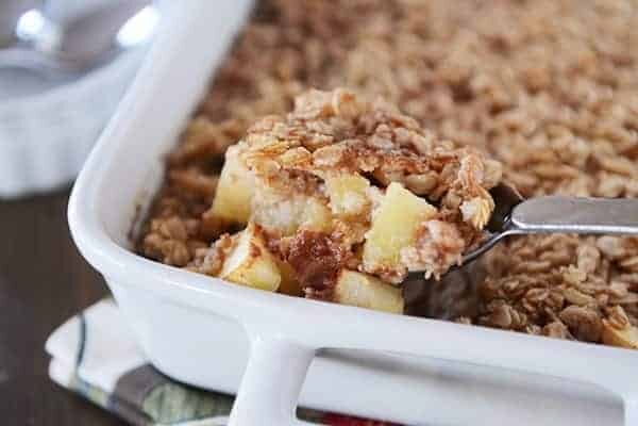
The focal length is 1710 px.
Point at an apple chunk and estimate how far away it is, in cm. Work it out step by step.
Position in the image: (393, 228)
Endpoints: (370, 272), (412, 193)
Apparent size = sqrt((412 - 370)**2 + (272 - 193)**2) = 89 px
Actual size ~ 1.9 cm
Distance from the camera = focal length * actual size / apparent size = 1710 * 1.9 / 89 = 36.5 cm
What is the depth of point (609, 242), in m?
0.410
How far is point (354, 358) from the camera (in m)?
0.375
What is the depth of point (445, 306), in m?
0.395
